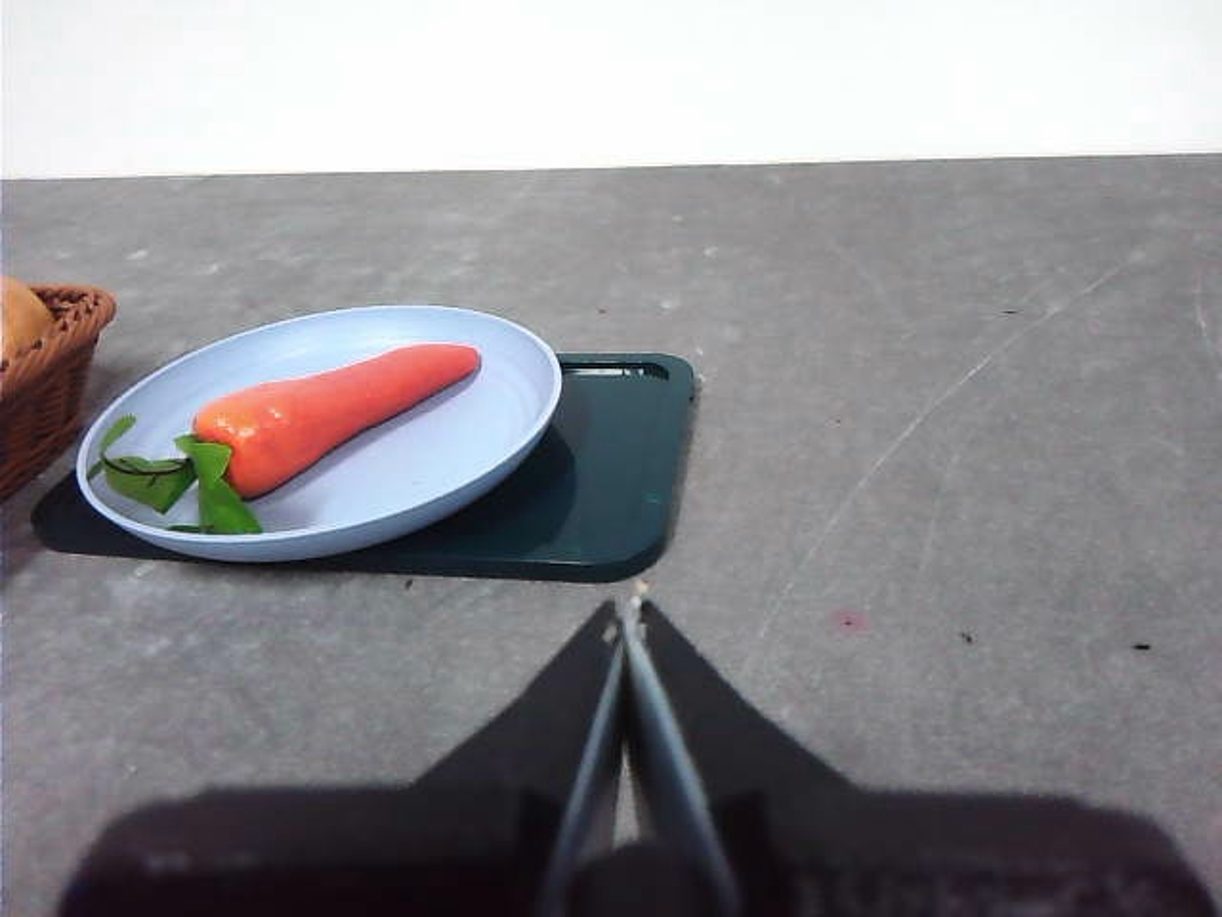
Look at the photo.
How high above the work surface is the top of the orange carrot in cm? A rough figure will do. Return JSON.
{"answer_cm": 5}
